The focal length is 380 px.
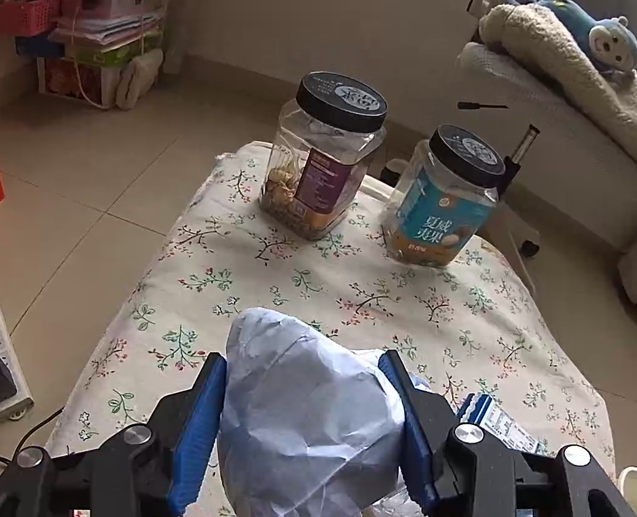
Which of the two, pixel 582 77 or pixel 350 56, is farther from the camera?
pixel 350 56

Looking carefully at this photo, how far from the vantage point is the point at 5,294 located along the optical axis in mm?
498

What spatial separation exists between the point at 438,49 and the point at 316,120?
0.96m

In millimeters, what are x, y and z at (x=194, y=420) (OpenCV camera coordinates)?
(-30, 39, 82)

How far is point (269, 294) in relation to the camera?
1.215ft

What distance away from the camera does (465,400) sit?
1.153ft

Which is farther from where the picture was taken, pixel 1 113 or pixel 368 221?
pixel 1 113

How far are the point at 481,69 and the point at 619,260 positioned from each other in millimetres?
1302

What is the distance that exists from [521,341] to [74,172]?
0.95 metres

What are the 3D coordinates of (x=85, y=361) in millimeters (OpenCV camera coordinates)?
(-362, 159, 493)

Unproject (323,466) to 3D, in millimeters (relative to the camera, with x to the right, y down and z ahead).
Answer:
(2, 50, 82)

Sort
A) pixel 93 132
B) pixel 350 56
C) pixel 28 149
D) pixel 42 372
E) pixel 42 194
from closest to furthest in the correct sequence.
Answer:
1. pixel 42 372
2. pixel 42 194
3. pixel 28 149
4. pixel 93 132
5. pixel 350 56

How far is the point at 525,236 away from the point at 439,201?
2.791 ft

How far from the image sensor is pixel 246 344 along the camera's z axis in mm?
108

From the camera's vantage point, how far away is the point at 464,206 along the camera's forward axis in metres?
0.40

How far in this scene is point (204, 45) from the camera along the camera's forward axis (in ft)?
3.66

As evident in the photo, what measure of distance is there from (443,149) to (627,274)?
56.63 inches

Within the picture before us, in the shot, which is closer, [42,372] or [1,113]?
[42,372]

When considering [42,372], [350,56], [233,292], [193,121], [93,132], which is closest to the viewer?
[233,292]

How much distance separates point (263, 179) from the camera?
0.48m

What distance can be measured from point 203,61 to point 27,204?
31.72 inches

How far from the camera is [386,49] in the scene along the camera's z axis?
1075 mm

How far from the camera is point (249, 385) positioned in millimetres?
99
